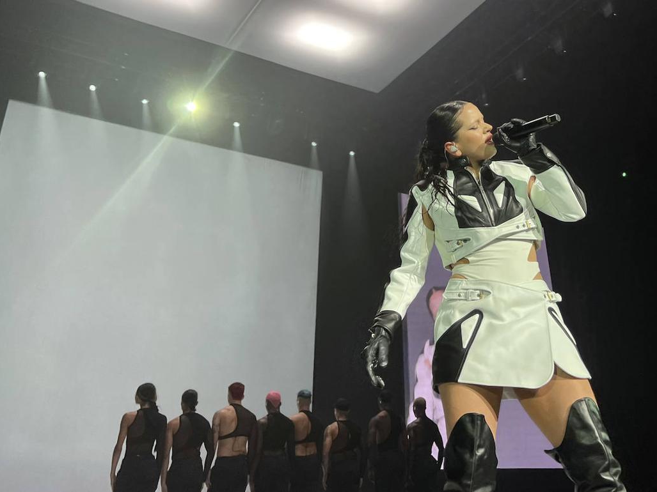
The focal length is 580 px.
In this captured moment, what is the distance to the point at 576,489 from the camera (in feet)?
5.34

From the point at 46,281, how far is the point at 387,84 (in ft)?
14.8

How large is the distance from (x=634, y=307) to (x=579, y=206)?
282 cm

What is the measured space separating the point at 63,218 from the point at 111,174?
701mm

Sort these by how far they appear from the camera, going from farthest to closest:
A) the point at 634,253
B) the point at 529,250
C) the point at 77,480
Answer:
the point at 77,480 > the point at 634,253 > the point at 529,250

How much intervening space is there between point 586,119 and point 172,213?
436cm

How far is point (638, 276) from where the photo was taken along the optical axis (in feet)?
14.1

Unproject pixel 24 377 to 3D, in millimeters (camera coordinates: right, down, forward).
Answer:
(-2869, 1248, 5620)

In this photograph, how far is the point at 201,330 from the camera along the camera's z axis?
6418mm

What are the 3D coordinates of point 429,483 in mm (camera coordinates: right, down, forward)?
(969, 2279, 5582)

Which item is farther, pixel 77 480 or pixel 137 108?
pixel 137 108

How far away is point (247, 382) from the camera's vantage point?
6421mm

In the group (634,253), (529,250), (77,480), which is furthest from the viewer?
(77,480)

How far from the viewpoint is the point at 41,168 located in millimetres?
6218

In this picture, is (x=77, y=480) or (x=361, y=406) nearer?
(x=77, y=480)

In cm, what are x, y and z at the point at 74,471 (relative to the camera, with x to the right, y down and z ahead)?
(-238, 212, 557)

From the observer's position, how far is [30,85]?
21.2ft

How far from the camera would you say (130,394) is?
19.6 ft

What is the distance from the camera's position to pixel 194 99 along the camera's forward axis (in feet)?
23.2

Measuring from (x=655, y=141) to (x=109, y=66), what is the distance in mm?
5645

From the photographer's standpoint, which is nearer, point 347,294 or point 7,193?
point 7,193

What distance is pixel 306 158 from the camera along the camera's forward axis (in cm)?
770

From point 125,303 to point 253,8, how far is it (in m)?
3.35
